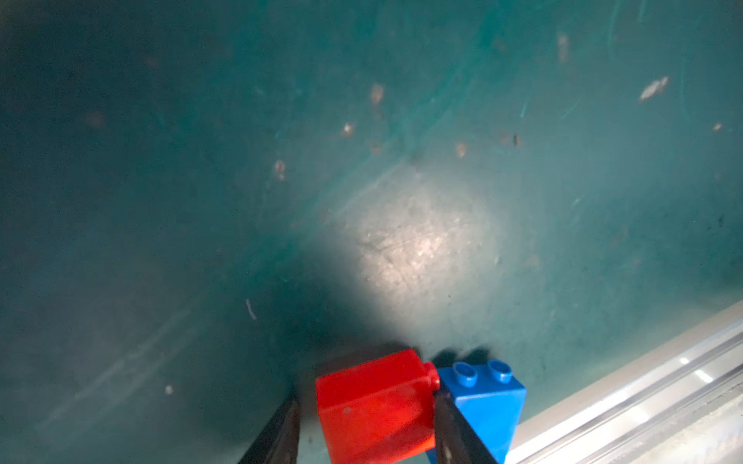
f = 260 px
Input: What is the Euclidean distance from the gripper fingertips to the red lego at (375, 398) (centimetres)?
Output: 0.9 cm
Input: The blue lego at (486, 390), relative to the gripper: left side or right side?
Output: right
